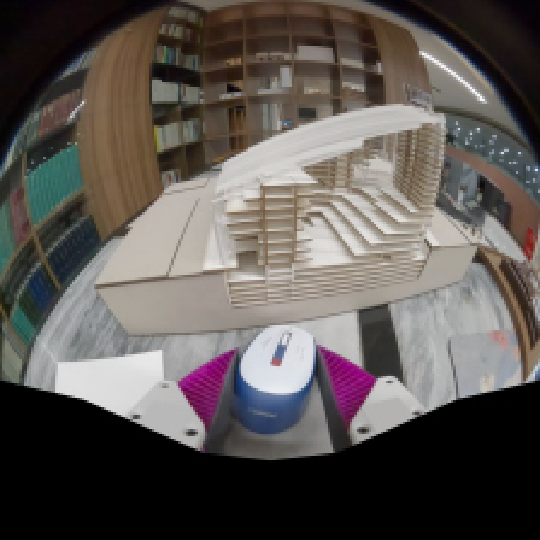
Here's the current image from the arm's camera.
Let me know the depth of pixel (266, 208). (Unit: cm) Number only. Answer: 14.4
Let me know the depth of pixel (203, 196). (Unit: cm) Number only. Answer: 33.2
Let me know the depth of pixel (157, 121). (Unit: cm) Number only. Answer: 167.7
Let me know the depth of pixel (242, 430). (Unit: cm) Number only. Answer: 14.1
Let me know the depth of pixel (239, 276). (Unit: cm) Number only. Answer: 18.8
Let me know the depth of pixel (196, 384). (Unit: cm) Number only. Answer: 10.1
